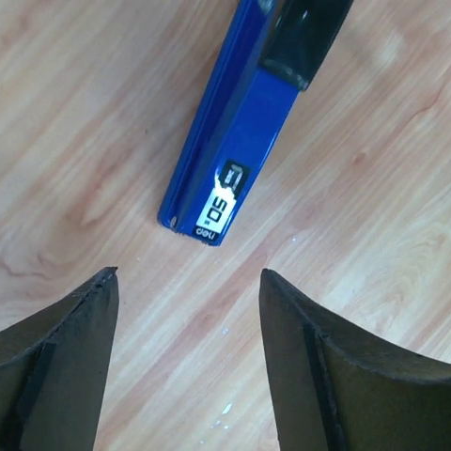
- am I lined up on the blue stapler at (282, 32) to within 40 mm
[A] No
[B] Yes
- A
- The blue stapler at (282, 32): still ahead of the fingertips after they advance 45 mm in the direction they face?
[A] No
[B] Yes
- B
